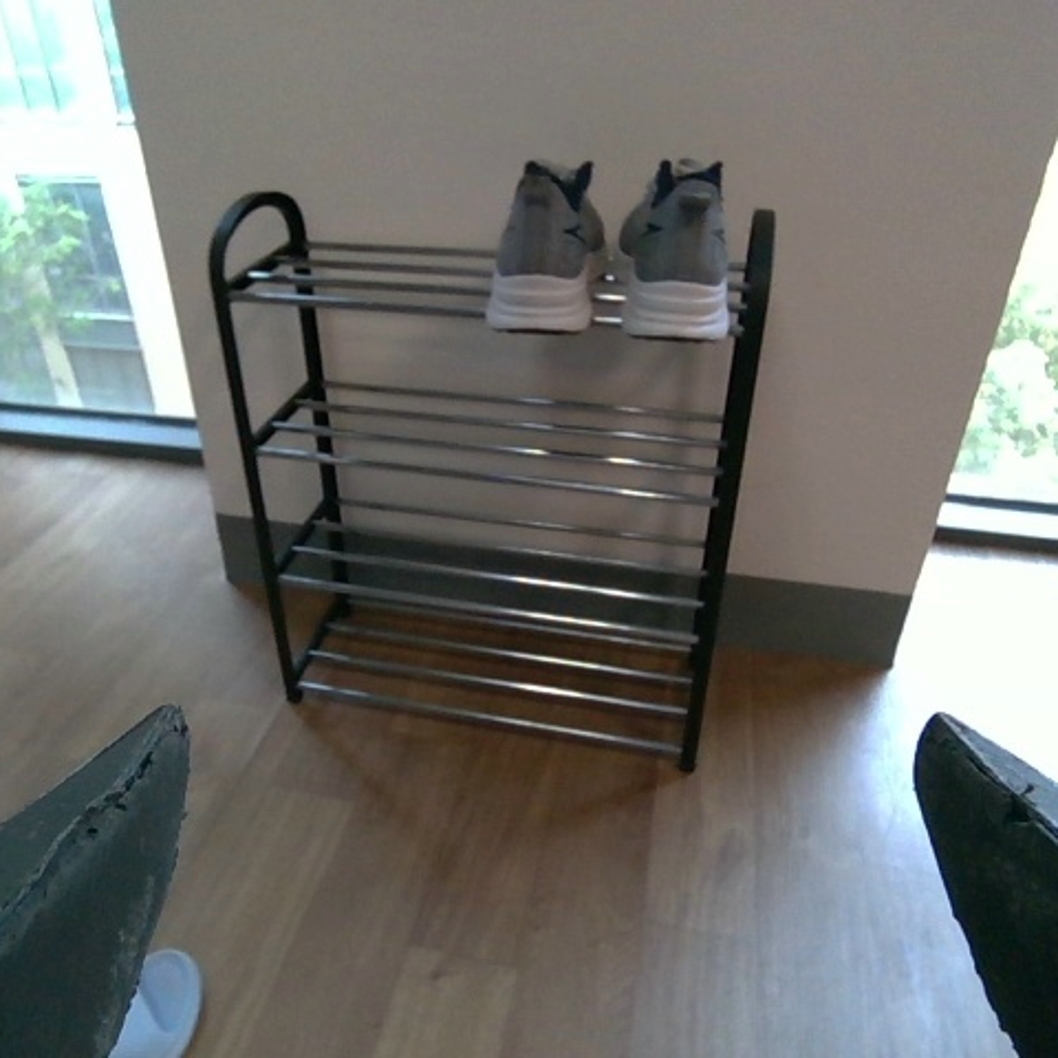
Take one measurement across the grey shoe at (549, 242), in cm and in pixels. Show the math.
Physical size ≈ 12.9 cm
Edge pixels: (536, 331), (560, 174)
Apparent size = √((560 - 536)² + (331 - 174)²) = 159 px
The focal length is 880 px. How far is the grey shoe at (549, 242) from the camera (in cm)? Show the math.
Distance from the camera = focal length × physical size / apparent size = 880 × 12.9 / 159 = 71.4 cm
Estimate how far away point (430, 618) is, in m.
1.167
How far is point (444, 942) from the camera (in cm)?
79.5
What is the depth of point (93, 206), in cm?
151.1
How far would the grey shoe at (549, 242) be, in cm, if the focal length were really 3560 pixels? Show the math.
Distance from the camera = focal length × physical size / apparent size = 3560 × 12.9 / 159 = 288.8 cm
